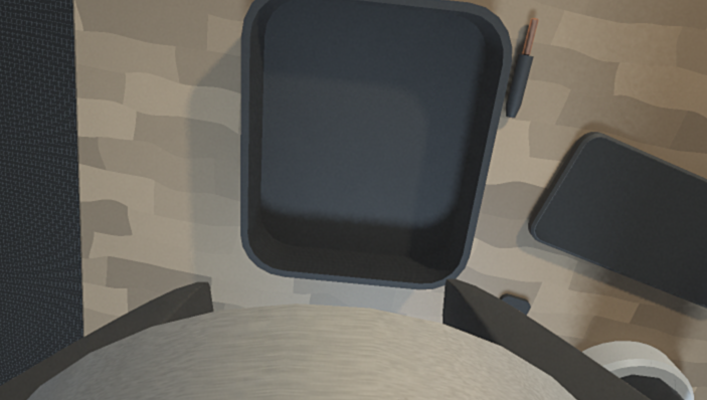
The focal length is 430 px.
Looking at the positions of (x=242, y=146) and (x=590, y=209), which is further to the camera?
(x=590, y=209)

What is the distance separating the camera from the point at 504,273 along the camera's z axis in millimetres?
274

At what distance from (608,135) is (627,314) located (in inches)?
4.94

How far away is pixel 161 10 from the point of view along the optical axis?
0.223 m

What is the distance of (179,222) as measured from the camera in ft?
0.876

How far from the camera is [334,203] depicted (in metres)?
0.256

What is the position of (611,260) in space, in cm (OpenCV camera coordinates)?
(15.7, 3.7, 25.9)

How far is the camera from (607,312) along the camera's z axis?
28.2cm

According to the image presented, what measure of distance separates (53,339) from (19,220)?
0.329 m

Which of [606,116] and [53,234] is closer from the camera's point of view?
[606,116]

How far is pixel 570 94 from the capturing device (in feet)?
0.762

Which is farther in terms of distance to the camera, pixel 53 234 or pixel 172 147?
pixel 53 234

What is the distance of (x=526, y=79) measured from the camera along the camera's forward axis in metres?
0.223

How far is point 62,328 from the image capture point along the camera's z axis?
1.094 metres

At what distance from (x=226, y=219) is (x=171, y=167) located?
4.4 centimetres

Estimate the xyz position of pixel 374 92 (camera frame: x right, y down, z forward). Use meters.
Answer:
(0.012, -0.058, 0.232)

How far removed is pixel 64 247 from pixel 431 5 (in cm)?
110.1
